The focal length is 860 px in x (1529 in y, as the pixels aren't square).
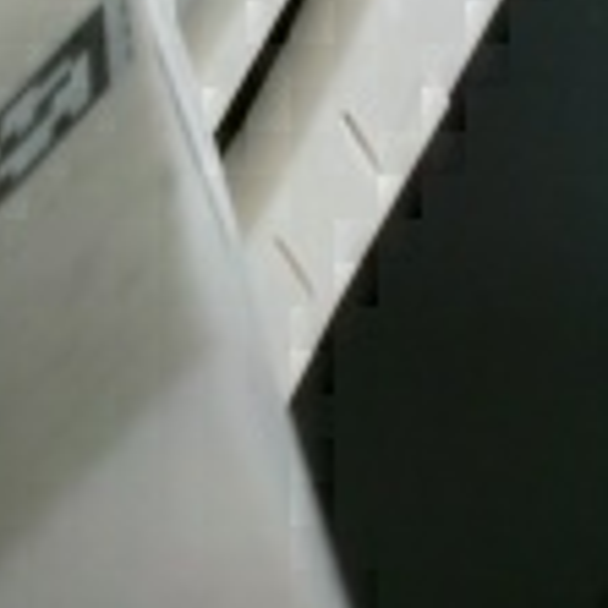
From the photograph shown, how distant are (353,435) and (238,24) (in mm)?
77

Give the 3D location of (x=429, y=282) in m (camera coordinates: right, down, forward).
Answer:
(0.031, -0.003, 0.222)

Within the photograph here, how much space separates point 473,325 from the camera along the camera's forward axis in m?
0.228

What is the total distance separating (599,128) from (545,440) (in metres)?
0.049

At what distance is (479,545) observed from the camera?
0.245 m

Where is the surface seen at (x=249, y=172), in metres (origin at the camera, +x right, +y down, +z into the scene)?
(-0.012, -0.016, 0.186)

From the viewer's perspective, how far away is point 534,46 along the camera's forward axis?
215 millimetres

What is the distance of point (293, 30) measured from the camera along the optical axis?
0.196 m

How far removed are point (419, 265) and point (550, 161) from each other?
0.118 feet

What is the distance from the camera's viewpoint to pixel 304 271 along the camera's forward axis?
179 mm

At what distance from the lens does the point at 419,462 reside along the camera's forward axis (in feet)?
0.766

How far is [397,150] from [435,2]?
18mm

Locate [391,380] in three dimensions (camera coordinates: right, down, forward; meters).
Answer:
(0.022, 0.011, 0.225)

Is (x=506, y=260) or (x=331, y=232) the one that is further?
(x=506, y=260)

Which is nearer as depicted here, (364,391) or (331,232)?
(331,232)

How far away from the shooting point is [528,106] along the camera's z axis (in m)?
0.218

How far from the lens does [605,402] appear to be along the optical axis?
24.5 centimetres

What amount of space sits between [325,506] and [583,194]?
79 mm

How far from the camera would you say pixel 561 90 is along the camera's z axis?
0.721 feet

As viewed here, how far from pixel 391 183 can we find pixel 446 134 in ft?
0.128
